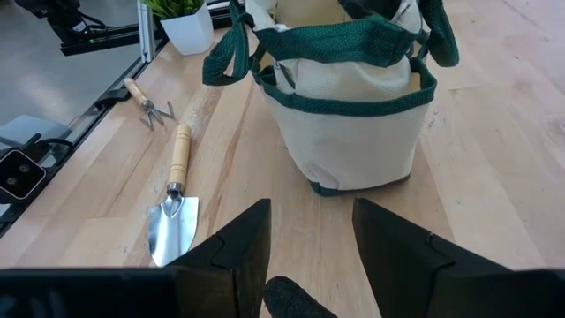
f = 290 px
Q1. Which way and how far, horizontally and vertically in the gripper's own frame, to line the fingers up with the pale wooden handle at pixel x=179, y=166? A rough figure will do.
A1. 12 centimeters left and 5 centimeters down

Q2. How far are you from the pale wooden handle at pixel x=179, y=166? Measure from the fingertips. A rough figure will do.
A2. 22 centimeters

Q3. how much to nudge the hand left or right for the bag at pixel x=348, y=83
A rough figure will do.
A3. 2 centimeters right

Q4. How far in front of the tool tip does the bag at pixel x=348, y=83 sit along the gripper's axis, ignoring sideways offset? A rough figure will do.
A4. 6 centimeters

